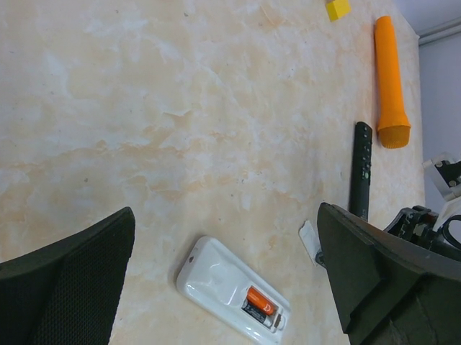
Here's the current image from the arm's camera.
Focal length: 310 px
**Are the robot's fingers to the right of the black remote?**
no

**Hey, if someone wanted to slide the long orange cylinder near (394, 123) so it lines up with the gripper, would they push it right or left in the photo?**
left

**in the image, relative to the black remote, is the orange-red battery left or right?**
left

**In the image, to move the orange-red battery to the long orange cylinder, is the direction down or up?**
up

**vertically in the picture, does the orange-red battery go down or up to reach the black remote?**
up

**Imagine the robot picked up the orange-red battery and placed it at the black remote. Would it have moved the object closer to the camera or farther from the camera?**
farther

